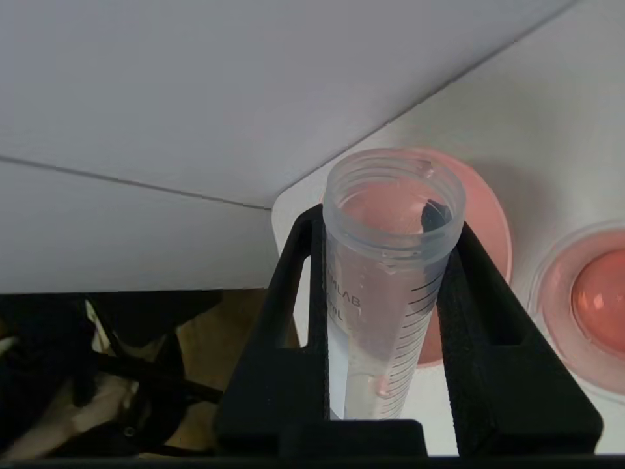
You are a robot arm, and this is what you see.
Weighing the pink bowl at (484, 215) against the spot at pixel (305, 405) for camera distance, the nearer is the spot at pixel (305, 405).
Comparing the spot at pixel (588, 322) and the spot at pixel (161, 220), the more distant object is the spot at pixel (161, 220).
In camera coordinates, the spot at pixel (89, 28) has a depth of 23.1 cm.
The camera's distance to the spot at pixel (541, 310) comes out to 29.2 cm.
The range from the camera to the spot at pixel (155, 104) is 29.5 cm.
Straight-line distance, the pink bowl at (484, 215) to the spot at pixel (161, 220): 33.6 cm.
